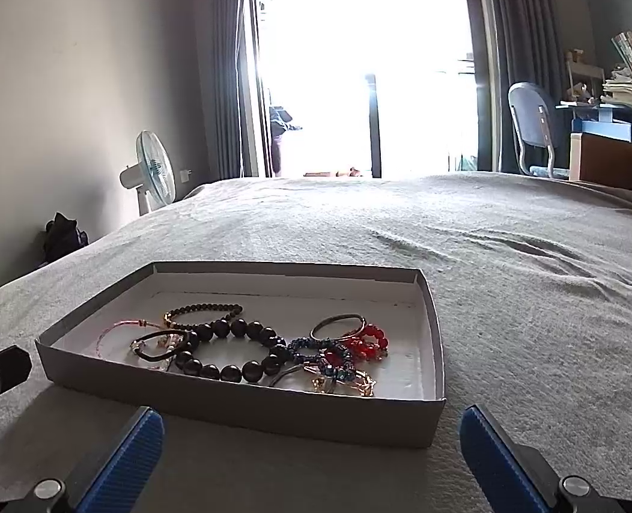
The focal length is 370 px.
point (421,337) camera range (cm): 28
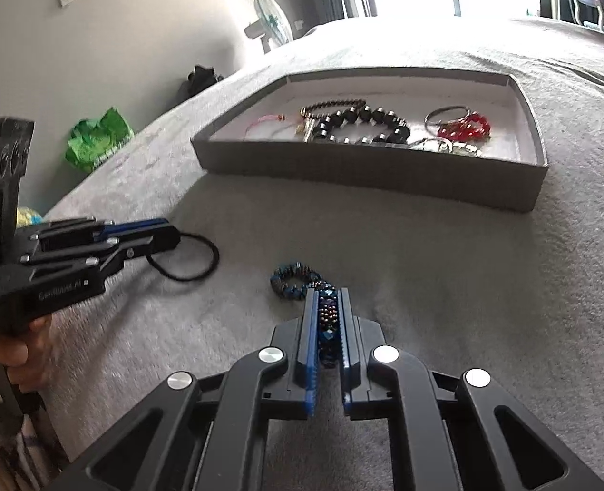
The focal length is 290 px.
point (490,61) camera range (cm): 33
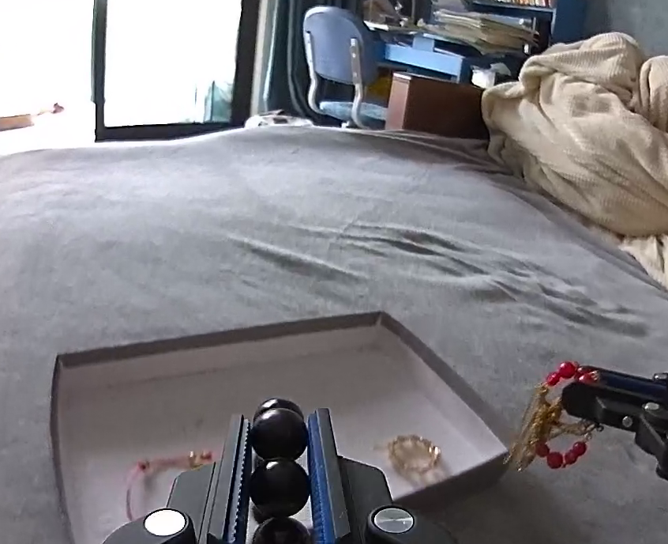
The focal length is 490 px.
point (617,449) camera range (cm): 37
